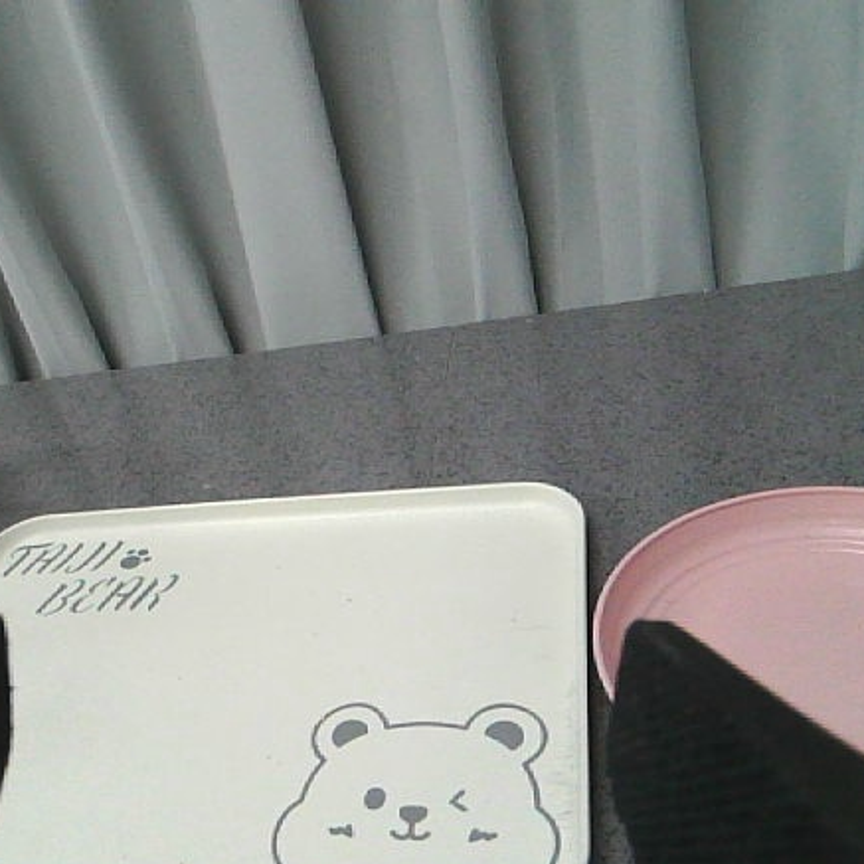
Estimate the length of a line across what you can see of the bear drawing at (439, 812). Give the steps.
True span ≈ 10.8 cm
Endpoints: (285, 812), (544, 812)
Apparent span = 544 − 285 = 259 px
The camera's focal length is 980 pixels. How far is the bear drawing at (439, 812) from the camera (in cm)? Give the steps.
Depth = focal length × true span ÷ apparent span = 980 × 10.8 ÷ 259 = 40.9 cm
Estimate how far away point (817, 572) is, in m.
0.457
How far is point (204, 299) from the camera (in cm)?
82.3
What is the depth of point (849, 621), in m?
0.431
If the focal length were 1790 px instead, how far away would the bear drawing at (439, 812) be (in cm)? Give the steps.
Depth = focal length × true span ÷ apparent span = 1790 × 10.8 ÷ 259 = 74.6 cm
